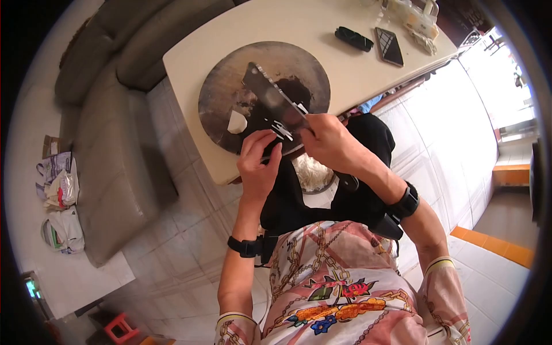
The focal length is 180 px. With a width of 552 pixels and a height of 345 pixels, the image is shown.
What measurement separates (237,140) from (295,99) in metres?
0.15

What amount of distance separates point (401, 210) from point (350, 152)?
124mm

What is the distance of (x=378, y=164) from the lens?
208 millimetres

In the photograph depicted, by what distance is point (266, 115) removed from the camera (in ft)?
1.16

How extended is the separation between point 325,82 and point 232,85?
0.21 metres

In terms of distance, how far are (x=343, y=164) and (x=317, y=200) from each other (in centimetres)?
62.3

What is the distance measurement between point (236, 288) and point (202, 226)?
731 millimetres

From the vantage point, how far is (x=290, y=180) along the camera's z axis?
1.931 ft

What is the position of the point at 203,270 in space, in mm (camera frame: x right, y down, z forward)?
(-452, 554, 949)

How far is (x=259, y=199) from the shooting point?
1.092 feet

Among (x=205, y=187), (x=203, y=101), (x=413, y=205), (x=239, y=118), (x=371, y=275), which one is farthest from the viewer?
(x=205, y=187)

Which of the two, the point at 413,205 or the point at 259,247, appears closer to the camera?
the point at 413,205

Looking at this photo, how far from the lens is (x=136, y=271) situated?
109.2 centimetres

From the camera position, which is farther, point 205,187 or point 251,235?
point 205,187

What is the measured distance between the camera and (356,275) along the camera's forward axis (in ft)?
0.80

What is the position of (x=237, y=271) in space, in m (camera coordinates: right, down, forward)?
(-0.072, 0.173, 0.305)

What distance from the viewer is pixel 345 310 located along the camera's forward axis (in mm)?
177

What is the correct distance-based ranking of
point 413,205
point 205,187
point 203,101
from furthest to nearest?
point 205,187
point 203,101
point 413,205

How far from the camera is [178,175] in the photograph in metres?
0.96

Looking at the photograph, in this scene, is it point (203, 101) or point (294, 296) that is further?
point (203, 101)

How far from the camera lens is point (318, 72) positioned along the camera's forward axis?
333 millimetres

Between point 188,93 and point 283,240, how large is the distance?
98.7 centimetres

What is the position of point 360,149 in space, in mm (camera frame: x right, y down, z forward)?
(113, -42, 213)
